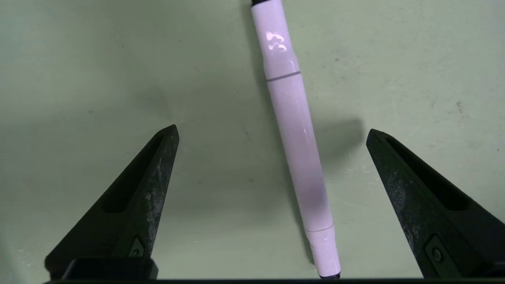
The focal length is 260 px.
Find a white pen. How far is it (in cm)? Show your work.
Location: (298, 146)
Endpoints: (282, 141), (314, 134)
Size in the image = √((314 - 282)² + (141 - 134)²) = 33 px
Physical size ≈ 1.5 cm
Depth = focal length × physical size / size in the image = 260 × 1.5 / 33 = 11.8 cm
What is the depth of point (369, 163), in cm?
13.7
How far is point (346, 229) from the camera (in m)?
0.147
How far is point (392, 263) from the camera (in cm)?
15.4
